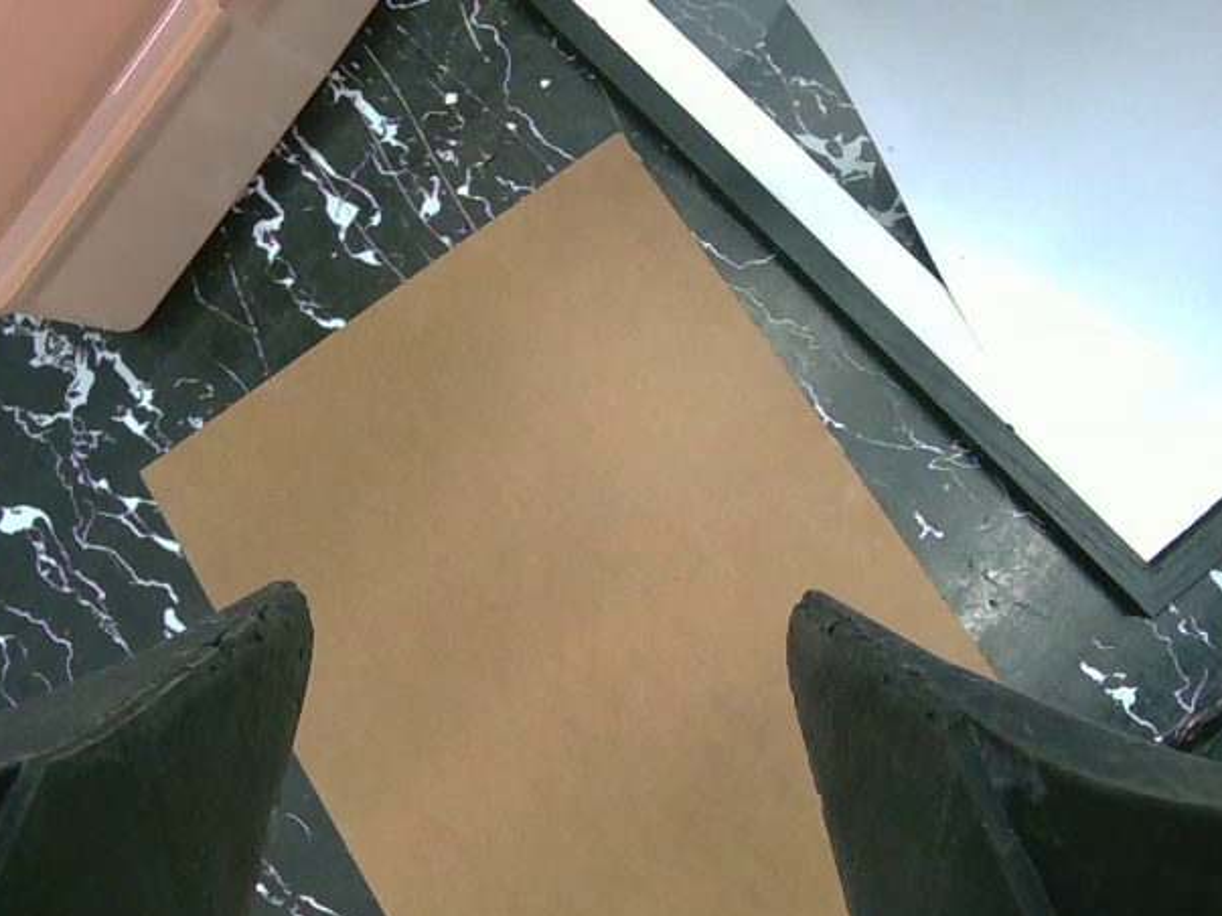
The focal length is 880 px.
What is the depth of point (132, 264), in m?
0.417
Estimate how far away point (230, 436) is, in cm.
45.3
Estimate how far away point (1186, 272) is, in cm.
37.7
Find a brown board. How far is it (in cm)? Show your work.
Position in the image: (542, 485)
Edge pixels: (337, 824), (853, 472)
Size in the image = sqrt((853 - 337)**2 + (824 - 472)**2) = 625 px
Physical size ~ 30.1 cm
Distance from the camera = focal length * physical size / size in the image = 880 * 30.1 / 625 = 42.4 cm
